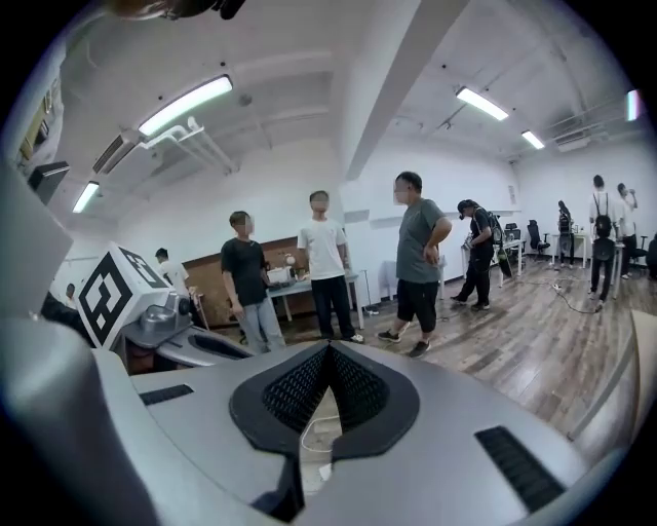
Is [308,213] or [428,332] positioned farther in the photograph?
[308,213]

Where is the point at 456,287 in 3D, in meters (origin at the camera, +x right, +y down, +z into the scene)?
(2.578, 0.471, 2.653)

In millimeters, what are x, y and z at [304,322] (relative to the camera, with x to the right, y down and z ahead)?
(-442, 979, 2510)

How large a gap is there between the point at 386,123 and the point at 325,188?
146.0 centimetres

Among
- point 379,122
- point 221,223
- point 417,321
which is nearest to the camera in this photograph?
point 379,122

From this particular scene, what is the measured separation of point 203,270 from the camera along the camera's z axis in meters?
2.391

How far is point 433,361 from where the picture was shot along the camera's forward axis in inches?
45.37

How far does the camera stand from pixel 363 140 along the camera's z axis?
1340mm

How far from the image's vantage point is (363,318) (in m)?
2.303

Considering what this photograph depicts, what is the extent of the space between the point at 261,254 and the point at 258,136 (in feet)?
7.134

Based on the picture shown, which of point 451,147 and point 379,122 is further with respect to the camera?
point 451,147

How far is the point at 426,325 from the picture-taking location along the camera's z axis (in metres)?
1.193

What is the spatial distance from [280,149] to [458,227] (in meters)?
3.920

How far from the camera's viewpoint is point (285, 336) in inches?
82.79

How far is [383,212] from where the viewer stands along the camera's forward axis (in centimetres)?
253.1

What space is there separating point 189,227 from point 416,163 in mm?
4487

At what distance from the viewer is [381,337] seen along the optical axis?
1711 mm

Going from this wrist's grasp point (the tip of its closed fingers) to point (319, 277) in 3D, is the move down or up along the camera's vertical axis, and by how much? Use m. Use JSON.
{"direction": "down", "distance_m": 0.093}

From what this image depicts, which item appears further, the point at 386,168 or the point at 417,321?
the point at 386,168

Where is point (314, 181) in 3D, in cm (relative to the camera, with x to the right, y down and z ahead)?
(-26.5, -138.2, 239.8)

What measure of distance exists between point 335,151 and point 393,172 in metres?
1.115

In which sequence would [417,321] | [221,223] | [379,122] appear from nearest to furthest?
[379,122]
[417,321]
[221,223]

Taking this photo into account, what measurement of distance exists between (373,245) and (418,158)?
2.060 meters

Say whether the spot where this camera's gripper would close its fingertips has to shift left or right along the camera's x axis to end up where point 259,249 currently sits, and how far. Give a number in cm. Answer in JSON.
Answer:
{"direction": "left", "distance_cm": 66.0}

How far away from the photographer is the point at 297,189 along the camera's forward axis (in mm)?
2390

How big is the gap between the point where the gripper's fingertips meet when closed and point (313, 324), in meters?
2.482

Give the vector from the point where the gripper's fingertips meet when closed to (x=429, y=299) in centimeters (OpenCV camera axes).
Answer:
(83.2, 24.1, 104.2)
